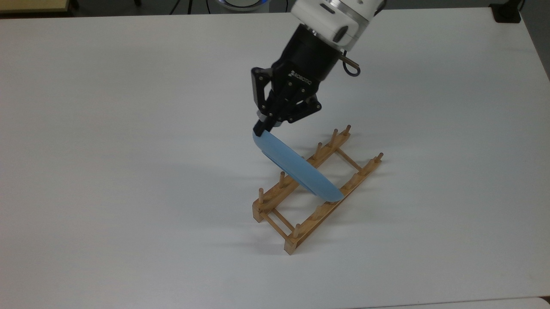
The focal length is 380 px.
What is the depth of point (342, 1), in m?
0.49
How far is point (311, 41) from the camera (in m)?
0.52
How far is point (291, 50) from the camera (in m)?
0.53
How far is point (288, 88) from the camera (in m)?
0.56
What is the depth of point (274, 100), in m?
0.57
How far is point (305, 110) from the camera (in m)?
0.60
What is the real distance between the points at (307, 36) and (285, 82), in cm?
7.3
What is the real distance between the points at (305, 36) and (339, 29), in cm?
6.8
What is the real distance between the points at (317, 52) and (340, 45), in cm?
4.1
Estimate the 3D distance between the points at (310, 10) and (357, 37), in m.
0.10
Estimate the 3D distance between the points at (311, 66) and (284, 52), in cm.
4.7
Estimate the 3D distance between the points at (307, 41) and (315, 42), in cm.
1.2
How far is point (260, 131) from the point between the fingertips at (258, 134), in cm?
1.6
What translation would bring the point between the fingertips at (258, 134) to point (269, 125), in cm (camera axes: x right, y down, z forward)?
1.7, -1.3, -1.7
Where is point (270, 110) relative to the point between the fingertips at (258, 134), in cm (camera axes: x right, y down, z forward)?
1.9, -3.4, -3.3
